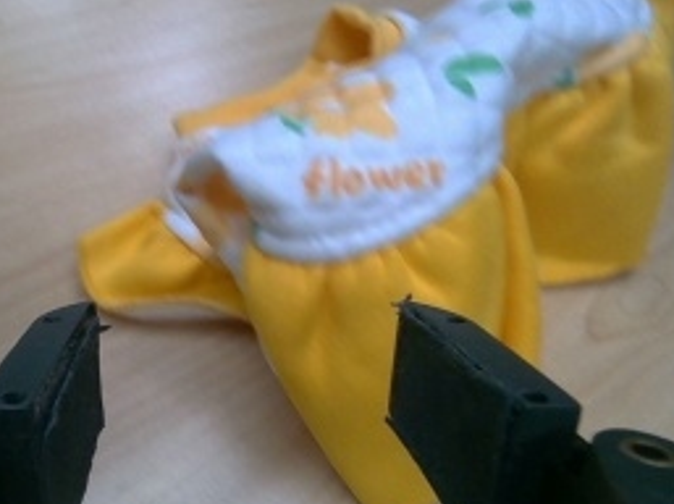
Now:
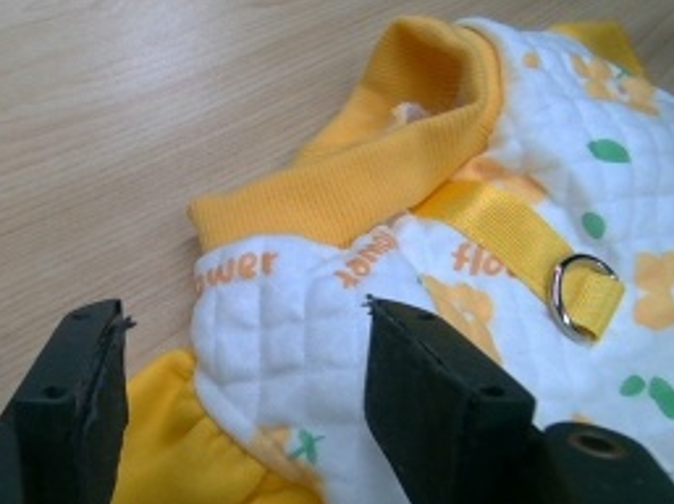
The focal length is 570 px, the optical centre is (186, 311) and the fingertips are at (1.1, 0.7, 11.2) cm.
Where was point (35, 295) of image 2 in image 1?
[73, 178]
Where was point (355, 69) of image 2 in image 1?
[309, 48]
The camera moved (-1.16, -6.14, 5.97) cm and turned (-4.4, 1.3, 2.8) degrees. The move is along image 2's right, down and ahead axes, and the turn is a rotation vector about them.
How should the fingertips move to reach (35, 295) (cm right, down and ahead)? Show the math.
In image 1: (73, 178)
Lens distortion: small
With the camera's turn undone = (73, 178) rotated by (4.4, -1.3, -2.8) degrees = (49, 136)
Parallax in y = 136 - 295 = -159 px
Pixels from centre = 136 - 311 = -175 px
Depth = (focal length * move down - pixels from centre * move ahead) / parallax = (570 * (-6.14) - (-175) * 5.97) / (-159) = (-3499.8 - (-1044.75)) / (-159) = -2455.05 / (-159) = 15.4 cm
Right of the camera = (x - centre x) * depth / focal length = (35 - 186) * 15.4 / 570 = -4.1 cm
Down from the camera = (y - centre y) * depth / focal length = (295 - 311) * 15.4 / 570 = -0.4 cm
From the fingertips = (right, down, depth) - fingertips = (-4.1, -0.4, 15.4) - (1.1, 0.7, 11.2) = (-5.2, -1.1, 4.2) cm
If I closed now, would that point be between the fingertips? no
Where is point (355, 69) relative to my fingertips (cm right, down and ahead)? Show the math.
In image 1: (309, 48)
Lens distortion: small
With the camera's turn undone = (309, 48) rotated by (4.4, -1.3, -2.8) degrees = (286, -11)
Parallax in y = -11 - 69 = -80 px
Pixels from centre = -11 - 311 = -322 px
Depth = (focal length * move down - pixels from centre * move ahead) / parallax = (570 * (-6.14) - (-322) * 5.97) / (-80) = (-3499.8 - (-1922.34)) / (-80) = -1577.46 / (-80) = 19.7 cm
Right of the camera = (x - centre x) * depth / focal length = (355 - 186) * 19.7 / 570 = 5.8 cm
Down from the camera = (y - centre y) * depth / focal length = (69 - 311) * 19.7 / 570 = -8.4 cm
From the fingertips = (right, down, depth) - fingertips = (5.8, -8.4, 19.7) - (1.1, 0.7, 11.2) = (4.7, -9.1, 8.5) cm
If I closed now, would that point be between the fingertips? no
